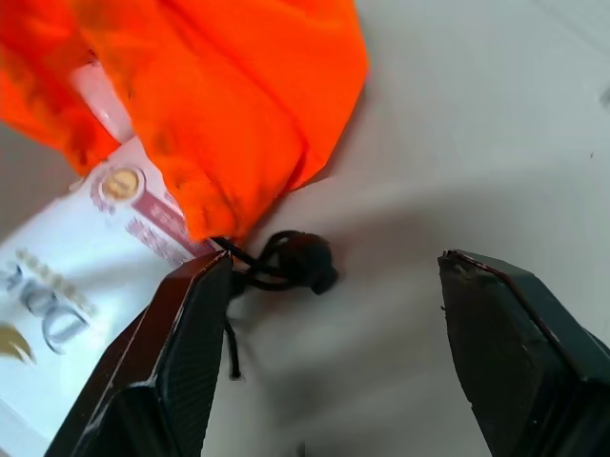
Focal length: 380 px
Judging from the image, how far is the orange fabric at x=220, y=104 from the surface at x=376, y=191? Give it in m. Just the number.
0.064
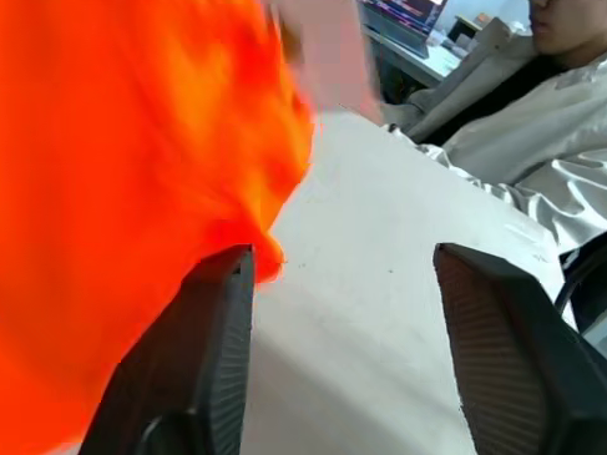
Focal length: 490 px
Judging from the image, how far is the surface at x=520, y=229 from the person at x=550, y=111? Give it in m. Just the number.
0.321
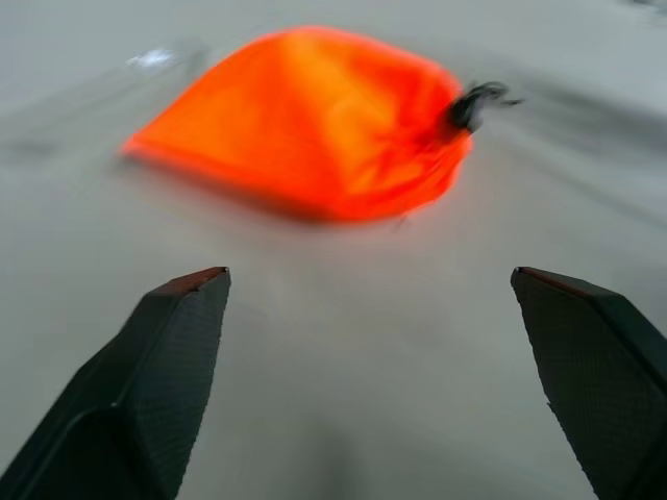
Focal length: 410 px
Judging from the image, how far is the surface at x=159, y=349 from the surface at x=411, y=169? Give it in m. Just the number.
0.199
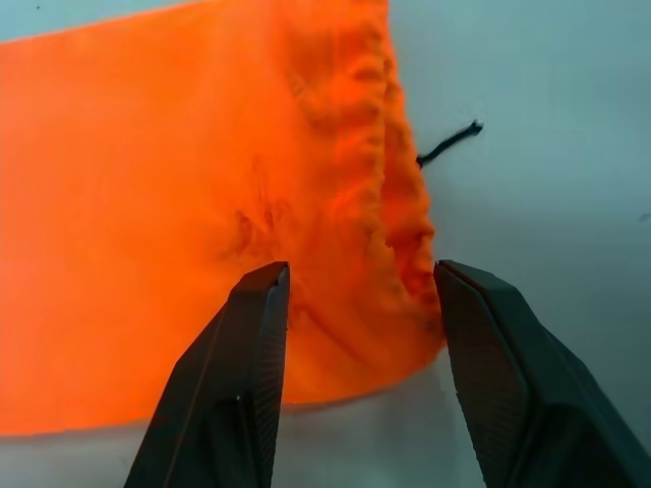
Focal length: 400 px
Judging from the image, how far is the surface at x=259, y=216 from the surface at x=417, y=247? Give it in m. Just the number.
0.047
